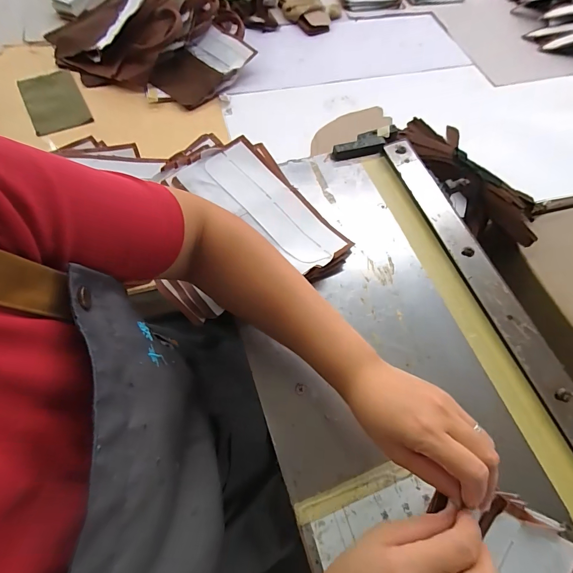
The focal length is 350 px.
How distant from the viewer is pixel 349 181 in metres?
0.502

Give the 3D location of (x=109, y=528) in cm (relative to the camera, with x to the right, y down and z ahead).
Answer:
(-9.5, 13.0, 18.6)

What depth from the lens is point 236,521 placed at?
45.1cm

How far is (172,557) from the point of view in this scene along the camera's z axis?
0.807 feet

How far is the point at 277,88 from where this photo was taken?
0.844 m

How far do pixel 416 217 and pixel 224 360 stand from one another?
0.352 metres

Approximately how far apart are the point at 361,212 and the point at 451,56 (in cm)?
75.1

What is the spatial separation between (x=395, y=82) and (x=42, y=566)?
1045 mm

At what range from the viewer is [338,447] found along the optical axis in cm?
34.0

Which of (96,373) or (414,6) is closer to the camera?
(96,373)

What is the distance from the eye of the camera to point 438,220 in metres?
0.456

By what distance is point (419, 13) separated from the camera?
1009 mm

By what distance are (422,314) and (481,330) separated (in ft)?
0.218

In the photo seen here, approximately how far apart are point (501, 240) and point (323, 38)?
0.729 metres

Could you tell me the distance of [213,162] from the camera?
476mm

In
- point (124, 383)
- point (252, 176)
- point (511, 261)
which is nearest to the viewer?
point (124, 383)

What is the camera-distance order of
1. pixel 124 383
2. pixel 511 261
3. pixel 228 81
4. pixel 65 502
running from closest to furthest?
pixel 65 502, pixel 124 383, pixel 511 261, pixel 228 81

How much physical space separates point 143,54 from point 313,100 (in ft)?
1.271

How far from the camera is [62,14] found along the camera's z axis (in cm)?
85.0

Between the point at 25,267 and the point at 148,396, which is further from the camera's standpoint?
the point at 148,396

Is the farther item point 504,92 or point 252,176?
point 504,92

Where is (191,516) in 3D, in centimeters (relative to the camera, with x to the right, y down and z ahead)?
(-7.7, 18.5, 27.8)

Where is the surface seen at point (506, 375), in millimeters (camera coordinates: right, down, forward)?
(239, 97, 374)
